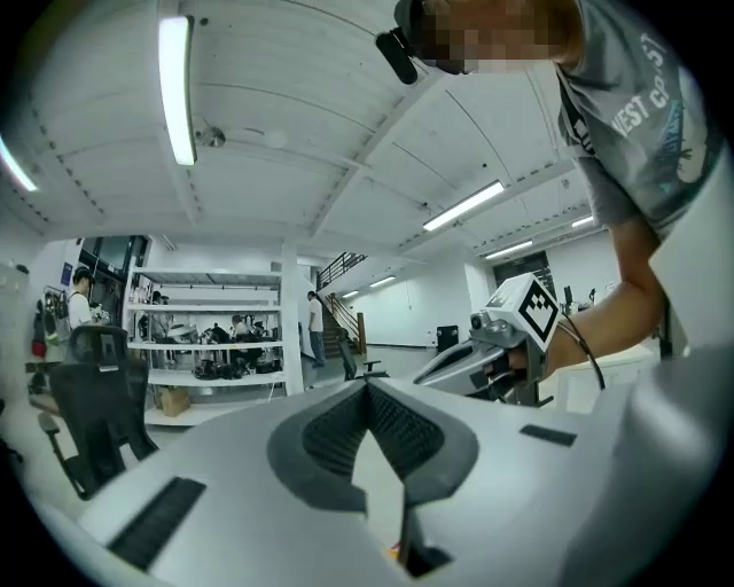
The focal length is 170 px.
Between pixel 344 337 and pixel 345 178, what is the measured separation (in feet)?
6.71

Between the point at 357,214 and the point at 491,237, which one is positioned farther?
the point at 491,237

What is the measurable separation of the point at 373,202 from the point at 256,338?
260.6 centimetres

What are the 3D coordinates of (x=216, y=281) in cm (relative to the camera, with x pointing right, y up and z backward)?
(-212.0, 18.3, -197.3)

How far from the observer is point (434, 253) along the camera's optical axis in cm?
490.9

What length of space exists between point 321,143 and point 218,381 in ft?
9.33

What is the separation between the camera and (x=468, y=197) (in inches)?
75.28

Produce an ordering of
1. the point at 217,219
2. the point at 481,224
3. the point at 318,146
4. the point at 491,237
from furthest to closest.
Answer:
the point at 491,237
the point at 481,224
the point at 217,219
the point at 318,146

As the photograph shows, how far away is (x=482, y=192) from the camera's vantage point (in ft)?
5.75

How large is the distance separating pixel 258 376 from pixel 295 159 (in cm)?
264.1

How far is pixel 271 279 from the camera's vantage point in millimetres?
2236

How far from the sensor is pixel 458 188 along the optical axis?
7.533 feet

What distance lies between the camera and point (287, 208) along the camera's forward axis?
2.42 m

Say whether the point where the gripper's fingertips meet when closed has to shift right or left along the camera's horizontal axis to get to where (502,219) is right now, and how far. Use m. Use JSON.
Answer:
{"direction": "right", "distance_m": 3.061}

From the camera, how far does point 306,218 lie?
277.6cm

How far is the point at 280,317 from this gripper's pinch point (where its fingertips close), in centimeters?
253.5

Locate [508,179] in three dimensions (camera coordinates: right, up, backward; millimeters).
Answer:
(2218, 1814, -1969)

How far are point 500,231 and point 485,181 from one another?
2.29m

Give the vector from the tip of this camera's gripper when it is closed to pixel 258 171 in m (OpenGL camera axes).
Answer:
(-1.315, 1.536, -1.508)

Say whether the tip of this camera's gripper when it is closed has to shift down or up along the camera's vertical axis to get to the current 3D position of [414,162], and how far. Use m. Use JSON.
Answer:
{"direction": "up", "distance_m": 1.711}

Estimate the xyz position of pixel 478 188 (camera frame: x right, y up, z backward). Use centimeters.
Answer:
(180.4, 172.2, -226.6)

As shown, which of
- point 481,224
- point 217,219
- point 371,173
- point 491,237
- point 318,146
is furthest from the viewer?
point 491,237

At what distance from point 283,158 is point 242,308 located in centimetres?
179.0

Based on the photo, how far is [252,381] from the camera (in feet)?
5.56

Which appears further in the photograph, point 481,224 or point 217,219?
point 481,224

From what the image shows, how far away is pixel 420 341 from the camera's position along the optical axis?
5.25 meters

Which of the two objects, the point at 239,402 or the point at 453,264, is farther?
the point at 453,264
